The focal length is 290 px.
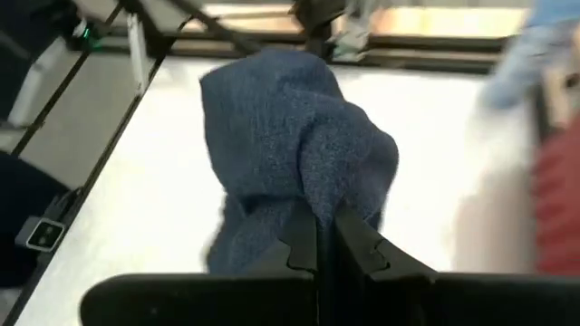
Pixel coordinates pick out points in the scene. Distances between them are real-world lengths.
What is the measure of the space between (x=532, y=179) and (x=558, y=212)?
84 mm

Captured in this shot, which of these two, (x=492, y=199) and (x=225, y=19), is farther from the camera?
(x=225, y=19)

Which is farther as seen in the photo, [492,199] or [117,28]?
[117,28]

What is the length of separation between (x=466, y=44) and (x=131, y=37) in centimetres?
65.6

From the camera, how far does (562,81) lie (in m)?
0.470

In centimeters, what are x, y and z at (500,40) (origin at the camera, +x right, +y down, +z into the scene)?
(38.2, -22.8, 53.2)

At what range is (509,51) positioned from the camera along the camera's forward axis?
0.427 m

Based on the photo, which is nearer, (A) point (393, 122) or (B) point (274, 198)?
(B) point (274, 198)

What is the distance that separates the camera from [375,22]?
1.940 feet

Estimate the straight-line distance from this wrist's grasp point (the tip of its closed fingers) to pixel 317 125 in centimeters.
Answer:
3.4

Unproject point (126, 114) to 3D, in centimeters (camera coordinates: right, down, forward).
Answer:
(-34.3, -10.3, 59.8)

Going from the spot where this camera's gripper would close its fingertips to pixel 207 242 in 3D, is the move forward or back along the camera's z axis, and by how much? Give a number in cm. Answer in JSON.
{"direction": "forward", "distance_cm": 34.4}

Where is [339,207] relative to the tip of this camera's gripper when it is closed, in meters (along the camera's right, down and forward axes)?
(0.005, -0.004, -0.013)

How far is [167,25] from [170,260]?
1.653 ft

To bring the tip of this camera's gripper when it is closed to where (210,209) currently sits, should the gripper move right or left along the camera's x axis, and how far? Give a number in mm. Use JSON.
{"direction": "left", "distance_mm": 146}

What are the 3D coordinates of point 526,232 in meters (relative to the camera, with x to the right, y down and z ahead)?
(0.327, 0.096, 0.406)

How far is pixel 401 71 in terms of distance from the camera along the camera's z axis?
0.566 m

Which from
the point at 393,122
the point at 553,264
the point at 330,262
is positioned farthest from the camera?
the point at 393,122

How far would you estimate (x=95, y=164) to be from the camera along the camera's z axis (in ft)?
1.786

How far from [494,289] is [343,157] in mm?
75

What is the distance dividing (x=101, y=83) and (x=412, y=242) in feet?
2.330

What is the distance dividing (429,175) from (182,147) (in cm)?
43.6

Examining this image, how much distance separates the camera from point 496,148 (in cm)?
47.4

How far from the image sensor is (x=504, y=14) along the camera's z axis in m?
0.578

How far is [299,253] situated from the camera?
0.066m

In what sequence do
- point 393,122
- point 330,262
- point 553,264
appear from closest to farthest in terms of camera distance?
point 330,262
point 553,264
point 393,122

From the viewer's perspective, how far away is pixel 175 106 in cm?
59.5
